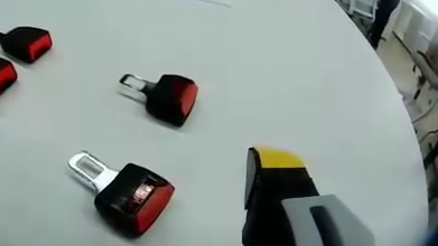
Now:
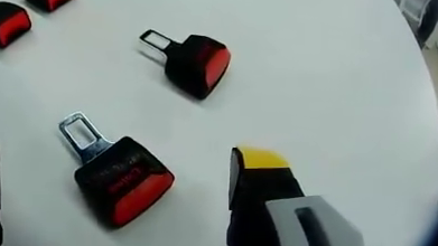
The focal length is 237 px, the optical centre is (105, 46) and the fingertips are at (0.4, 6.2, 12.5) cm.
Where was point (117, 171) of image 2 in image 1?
[130, 190]
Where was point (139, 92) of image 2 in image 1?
[126, 126]
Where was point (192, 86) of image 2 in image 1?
[171, 117]
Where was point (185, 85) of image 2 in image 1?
[165, 117]
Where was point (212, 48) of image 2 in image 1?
[182, 84]
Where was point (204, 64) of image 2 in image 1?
[178, 98]
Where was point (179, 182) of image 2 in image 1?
[178, 195]
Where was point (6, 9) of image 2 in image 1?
out of view
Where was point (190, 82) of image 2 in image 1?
[169, 114]
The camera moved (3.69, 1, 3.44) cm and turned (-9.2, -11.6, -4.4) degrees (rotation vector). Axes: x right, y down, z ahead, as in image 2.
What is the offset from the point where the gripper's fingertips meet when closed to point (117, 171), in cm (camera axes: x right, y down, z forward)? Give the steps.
Same point in image 1: (130, 190)
Lens distortion: large, but it has little effect on this depth
With the camera's turn undone = (130, 190) rotated by (9.2, 11.6, 4.4) degrees = (167, 149)
Disparity in x = 167 - 117 = 50 px
Pixels from centre = 167 - 105 = 62 px
Depth = (focal length * move right - pixels from centre * move ahead) / disparity = (237 * 3.69 - 62 * 3.44) / 50 = (874.53 - 213.28) / 50 = 661.25 / 50 = 13.2 cm
Right of the camera ≈ 0.8 cm
Down from the camera ≈ 7.7 cm
Offset = (right, down, depth) - fingertips = (0.8, 7.7, 13.2) - (0.4, 6.2, 12.5) = (0.4, 1.5, 0.7) cm
Between the fingers? maybe
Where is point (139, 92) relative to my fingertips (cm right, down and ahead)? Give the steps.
Same point in image 1: (126, 126)
Lens distortion: small
With the camera's turn undone = (126, 126) rotated by (9.2, 11.6, 4.4) degrees = (169, 91)
Disparity in x = 169 - 139 = 30 px
Pixels from centre = 169 - 105 = 64 px
Depth = (focal length * move right - pixels from centre * move ahead) / disparity = (237 * 3.69 - 64 * 3.44) / 30 = (874.53 - 220.16) / 30 = 654.37 / 30 = 21.8 cm
Right of the camera = (x - centre x) * depth / focal length = (139 - 105) * 21.8 / 237 = 3.1 cm
Down from the camera = (y - centre y) * depth / focal length = (92 - 46) * 21.8 / 237 = 4.2 cm
Offset = (right, down, depth) - fingertips = (3.1, 4.2, 21.8) - (0.4, 6.2, 12.5) = (2.7, -2.0, 9.3) cm
Between the fingers? no
